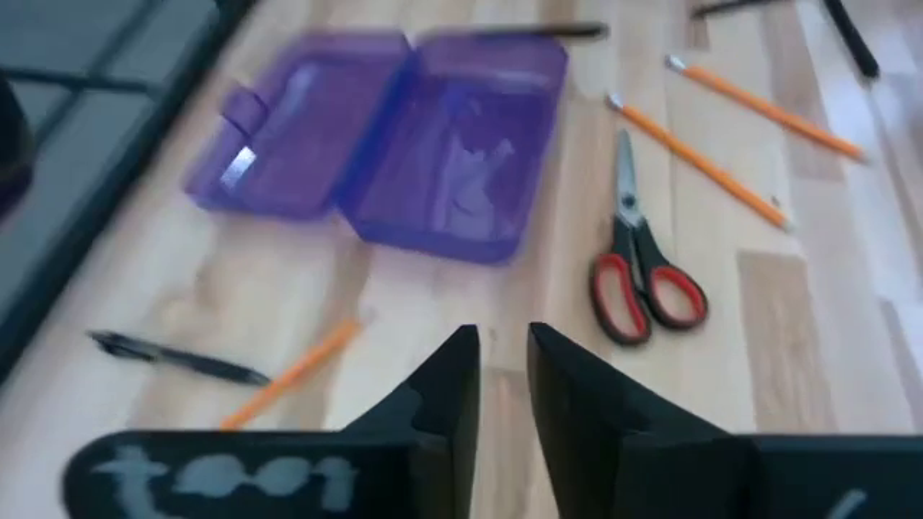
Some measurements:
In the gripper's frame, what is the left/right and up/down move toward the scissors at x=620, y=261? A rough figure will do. right: 4 inches, then down: 2 inches
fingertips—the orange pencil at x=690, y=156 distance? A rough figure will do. approximately 13 inches
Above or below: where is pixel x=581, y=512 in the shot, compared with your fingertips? below
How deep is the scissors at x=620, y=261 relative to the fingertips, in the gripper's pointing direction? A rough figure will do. approximately 8 inches
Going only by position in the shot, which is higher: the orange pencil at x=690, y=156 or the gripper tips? the orange pencil at x=690, y=156
